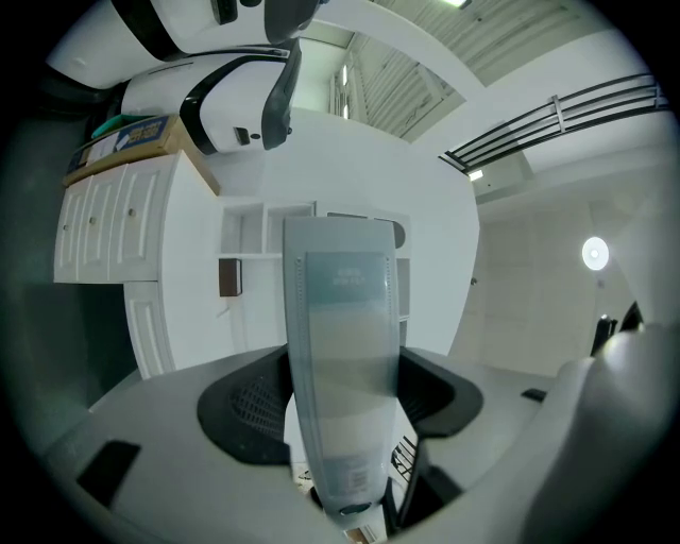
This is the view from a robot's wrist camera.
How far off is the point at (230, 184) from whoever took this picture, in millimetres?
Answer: 839mm
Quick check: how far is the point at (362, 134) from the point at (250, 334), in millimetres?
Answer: 1837mm
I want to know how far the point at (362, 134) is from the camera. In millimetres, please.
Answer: 1191mm
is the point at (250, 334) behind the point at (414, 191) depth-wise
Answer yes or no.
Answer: no
